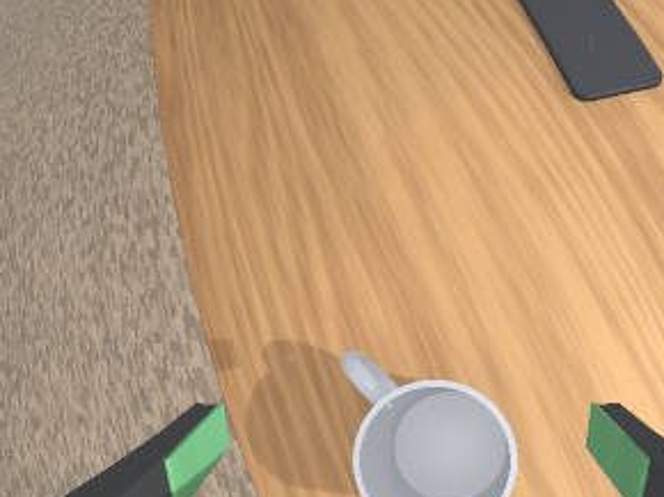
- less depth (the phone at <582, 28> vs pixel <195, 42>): The phone at <582, 28>.
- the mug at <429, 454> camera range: 257 millimeters.
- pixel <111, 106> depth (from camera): 1513 millimeters.
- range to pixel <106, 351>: 1181 millimeters.
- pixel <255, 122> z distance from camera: 386 millimeters.
